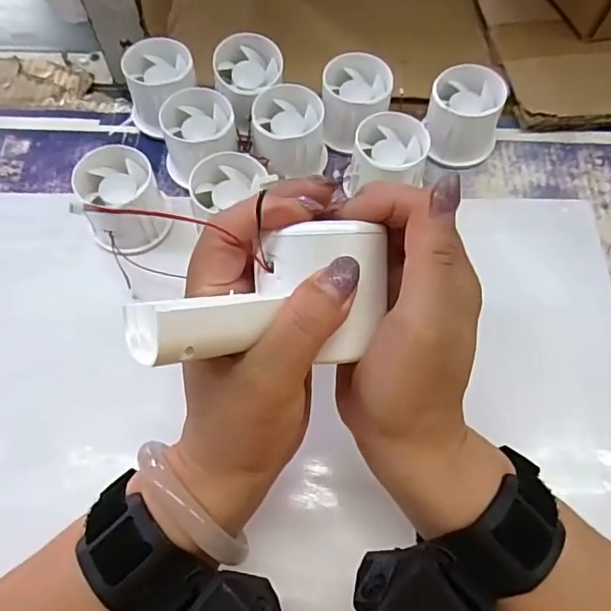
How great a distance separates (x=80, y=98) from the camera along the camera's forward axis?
439mm

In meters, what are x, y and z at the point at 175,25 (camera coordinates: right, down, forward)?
(-0.115, -0.246, 0.468)

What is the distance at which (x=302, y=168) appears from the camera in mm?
380

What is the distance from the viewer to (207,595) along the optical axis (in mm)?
215

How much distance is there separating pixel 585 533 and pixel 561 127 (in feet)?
1.002

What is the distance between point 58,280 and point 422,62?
0.348 metres

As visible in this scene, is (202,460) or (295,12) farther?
(295,12)

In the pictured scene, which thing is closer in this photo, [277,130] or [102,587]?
[102,587]

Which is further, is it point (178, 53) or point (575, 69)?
point (575, 69)

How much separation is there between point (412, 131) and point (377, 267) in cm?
18.3

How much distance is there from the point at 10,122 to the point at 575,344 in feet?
1.484

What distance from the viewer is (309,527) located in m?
0.300

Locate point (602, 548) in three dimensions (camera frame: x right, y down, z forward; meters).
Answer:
(0.137, 0.112, 0.246)

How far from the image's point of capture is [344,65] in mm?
399

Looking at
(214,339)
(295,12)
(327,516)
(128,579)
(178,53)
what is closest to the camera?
(214,339)

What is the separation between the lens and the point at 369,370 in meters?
0.212

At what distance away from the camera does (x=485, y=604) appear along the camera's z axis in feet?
0.718

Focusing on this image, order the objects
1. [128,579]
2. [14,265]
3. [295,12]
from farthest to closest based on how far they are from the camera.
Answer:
[295,12]
[14,265]
[128,579]

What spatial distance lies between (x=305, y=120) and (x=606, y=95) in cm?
24.6

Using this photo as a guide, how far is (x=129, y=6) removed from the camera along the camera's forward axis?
38.6cm

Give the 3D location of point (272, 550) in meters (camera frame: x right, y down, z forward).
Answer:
(-0.018, 0.134, 0.291)

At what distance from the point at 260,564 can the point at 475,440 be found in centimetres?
13.7

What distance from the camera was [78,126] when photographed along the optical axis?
1.388 feet
